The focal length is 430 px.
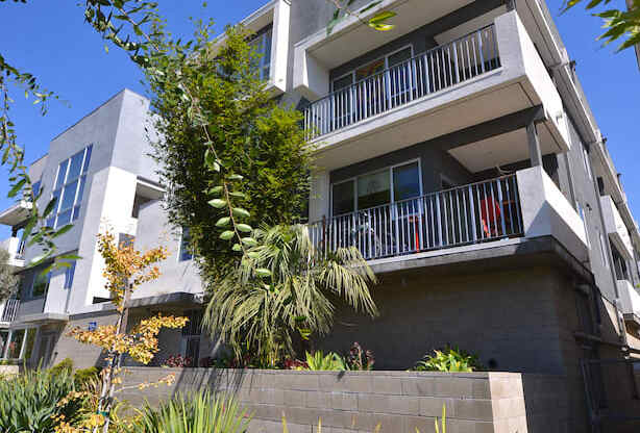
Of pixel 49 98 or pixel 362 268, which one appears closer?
pixel 49 98

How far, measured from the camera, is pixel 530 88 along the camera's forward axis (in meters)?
8.63

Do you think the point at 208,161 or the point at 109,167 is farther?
the point at 109,167

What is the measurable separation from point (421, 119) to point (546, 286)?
4423mm

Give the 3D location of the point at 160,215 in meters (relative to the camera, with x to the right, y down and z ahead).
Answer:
(-6.05, -0.02, 16.36)

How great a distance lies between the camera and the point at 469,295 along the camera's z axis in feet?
28.3

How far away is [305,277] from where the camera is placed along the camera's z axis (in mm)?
7867

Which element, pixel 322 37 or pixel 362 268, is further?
pixel 322 37

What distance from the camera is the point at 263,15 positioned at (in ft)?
49.9

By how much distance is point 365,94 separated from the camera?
1097cm

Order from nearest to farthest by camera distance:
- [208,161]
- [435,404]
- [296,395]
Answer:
[208,161] → [435,404] → [296,395]

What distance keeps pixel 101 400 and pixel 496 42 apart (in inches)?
385

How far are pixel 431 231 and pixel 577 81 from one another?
9.20m

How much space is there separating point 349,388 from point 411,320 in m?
3.39

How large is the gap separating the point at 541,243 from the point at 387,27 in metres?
6.58

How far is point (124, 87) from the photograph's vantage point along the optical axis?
2128 cm

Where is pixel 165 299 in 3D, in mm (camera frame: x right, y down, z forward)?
(-4859, 2601, 13570)

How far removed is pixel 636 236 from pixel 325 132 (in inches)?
792

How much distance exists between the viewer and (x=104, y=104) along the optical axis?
22.1 metres

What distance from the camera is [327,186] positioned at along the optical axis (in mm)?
12266

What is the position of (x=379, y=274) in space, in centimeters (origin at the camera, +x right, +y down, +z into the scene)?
(127, 122, 915)

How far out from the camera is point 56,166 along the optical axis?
78.5 feet

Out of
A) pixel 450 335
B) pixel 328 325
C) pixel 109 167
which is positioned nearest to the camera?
pixel 450 335
